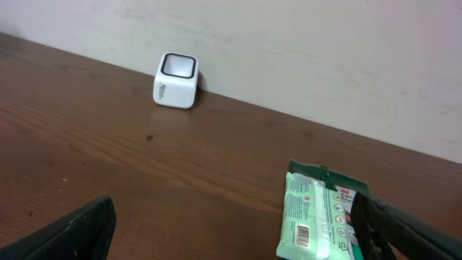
What distance is the scanner from the camera at, in metres? -> I'd say 0.491 m.
What distance is the wipes pack from the camera at, in metres? -> I'd say 0.288 m.
What distance is the barcode from the camera at, in metres? -> I'd say 0.265 m.
0.12 m wide hole, the scanner pass or not
Write 1 for yes and 0 for no. -> 1
